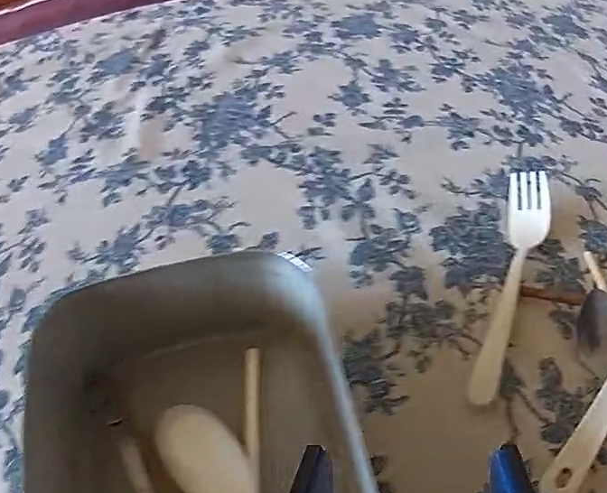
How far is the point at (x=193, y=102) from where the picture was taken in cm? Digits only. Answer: 42.8
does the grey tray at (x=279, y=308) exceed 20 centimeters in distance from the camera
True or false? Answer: True.
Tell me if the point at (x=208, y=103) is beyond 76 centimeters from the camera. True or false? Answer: False.
